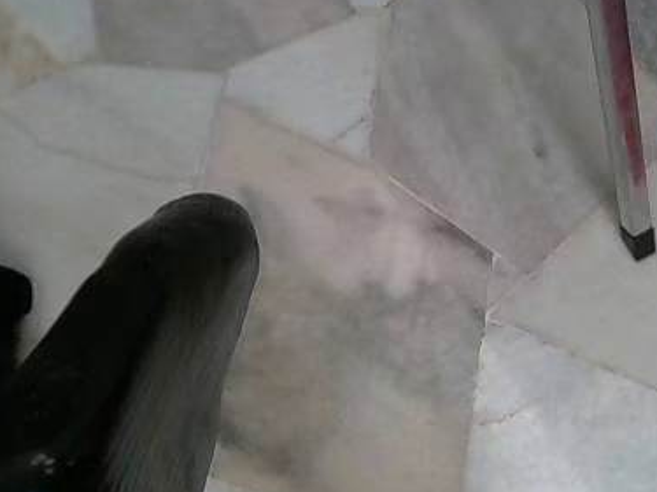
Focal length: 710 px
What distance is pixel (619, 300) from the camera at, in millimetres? Roughly 630 millimetres
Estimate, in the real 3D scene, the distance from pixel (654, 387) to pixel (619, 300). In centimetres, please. Roughly 8 centimetres
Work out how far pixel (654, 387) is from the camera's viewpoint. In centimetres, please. Roughly 61 centimetres
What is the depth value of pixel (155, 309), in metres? Roughly 0.07 metres
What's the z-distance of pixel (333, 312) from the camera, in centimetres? Roughly 66 centimetres
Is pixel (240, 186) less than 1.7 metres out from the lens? Yep
